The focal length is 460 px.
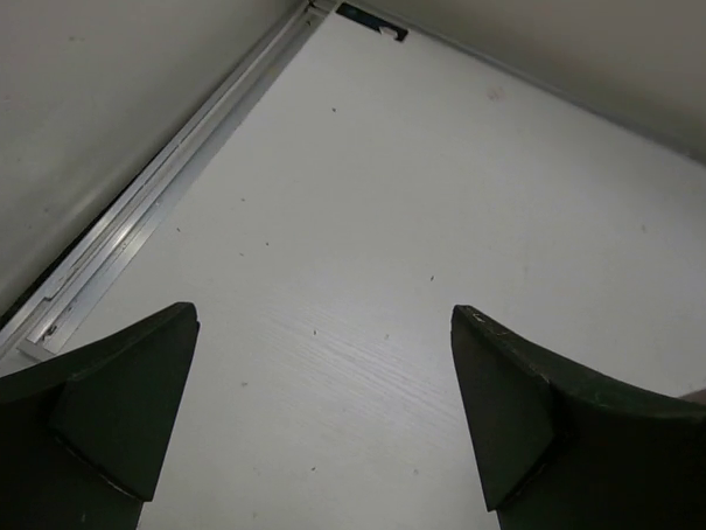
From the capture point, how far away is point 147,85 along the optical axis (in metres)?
0.456

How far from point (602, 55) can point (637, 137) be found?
0.127m

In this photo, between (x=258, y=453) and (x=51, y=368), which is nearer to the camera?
(x=51, y=368)

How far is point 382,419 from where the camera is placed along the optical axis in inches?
16.34

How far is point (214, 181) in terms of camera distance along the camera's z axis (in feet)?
1.610

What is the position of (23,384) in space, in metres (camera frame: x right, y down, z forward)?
(-0.059, 0.021, 0.079)

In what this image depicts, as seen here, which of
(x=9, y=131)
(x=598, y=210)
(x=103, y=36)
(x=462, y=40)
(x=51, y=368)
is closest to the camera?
(x=51, y=368)

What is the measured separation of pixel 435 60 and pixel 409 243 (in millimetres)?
314

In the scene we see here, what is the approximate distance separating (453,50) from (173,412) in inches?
26.74

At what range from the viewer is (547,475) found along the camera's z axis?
3.25 inches

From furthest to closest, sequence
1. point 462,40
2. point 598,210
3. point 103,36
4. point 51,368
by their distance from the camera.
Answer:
point 462,40, point 598,210, point 103,36, point 51,368

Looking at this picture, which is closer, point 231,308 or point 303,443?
point 303,443

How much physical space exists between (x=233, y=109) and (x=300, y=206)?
163mm

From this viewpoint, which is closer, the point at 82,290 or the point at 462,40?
the point at 82,290

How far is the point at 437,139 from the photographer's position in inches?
23.01

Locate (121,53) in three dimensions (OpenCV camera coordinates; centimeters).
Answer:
(-20.5, -18.8, 39.5)

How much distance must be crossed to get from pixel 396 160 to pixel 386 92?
0.114 metres

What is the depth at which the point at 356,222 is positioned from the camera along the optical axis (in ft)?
1.650

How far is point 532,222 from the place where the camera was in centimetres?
55.4

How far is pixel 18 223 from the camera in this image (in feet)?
1.257

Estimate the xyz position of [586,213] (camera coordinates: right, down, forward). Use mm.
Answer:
(292, -65, 579)

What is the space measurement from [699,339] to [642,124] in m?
0.334

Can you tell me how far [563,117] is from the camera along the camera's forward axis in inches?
25.72
